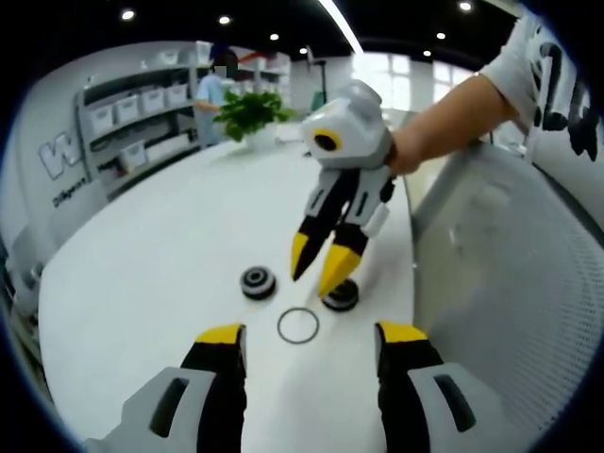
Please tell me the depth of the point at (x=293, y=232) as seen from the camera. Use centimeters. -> 32.4 cm
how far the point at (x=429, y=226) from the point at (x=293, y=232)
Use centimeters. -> 23.9 cm
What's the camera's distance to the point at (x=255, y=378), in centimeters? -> 14.5 cm
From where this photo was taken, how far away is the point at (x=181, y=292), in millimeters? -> 229 mm
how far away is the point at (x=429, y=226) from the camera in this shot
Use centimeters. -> 30.7 cm
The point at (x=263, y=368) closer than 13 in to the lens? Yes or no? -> Yes
